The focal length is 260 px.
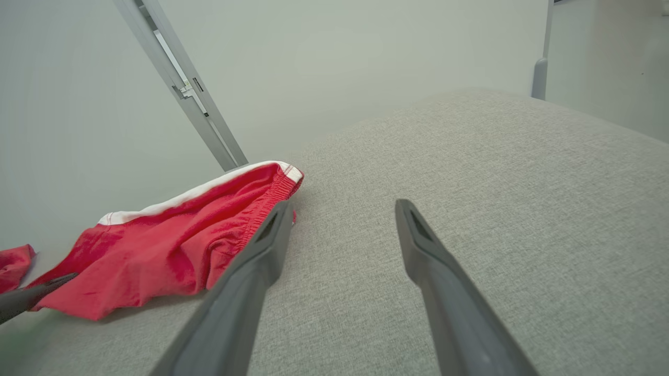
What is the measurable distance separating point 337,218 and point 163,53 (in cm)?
62.1

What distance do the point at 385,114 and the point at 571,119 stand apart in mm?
244

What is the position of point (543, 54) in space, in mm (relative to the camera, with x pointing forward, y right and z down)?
(748, 628, -395)

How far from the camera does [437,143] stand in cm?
31.0

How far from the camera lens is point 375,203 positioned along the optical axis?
9.99 inches

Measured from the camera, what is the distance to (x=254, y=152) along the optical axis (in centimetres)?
74.7

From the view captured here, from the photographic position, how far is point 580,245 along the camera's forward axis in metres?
0.169

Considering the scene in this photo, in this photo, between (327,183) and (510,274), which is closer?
(510,274)

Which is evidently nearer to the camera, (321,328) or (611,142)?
(321,328)

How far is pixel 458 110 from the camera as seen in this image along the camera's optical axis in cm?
36.8

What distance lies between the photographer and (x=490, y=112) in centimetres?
34.1

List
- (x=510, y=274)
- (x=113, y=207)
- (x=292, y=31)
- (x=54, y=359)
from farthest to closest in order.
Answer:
(x=113, y=207) > (x=292, y=31) > (x=54, y=359) > (x=510, y=274)

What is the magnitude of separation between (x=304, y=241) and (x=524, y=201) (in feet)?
0.620

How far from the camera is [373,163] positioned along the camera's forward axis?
1.026 ft

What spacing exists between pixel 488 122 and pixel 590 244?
0.193 m

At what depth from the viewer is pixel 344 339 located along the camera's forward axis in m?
0.167

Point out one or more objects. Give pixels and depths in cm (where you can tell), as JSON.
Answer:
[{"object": "slanted metal bar", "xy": [182, 83], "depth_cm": 62.4}, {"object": "garment", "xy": [172, 246]}]

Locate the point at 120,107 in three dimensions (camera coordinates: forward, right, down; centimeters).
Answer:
(62.3, -52.5, -19.6)
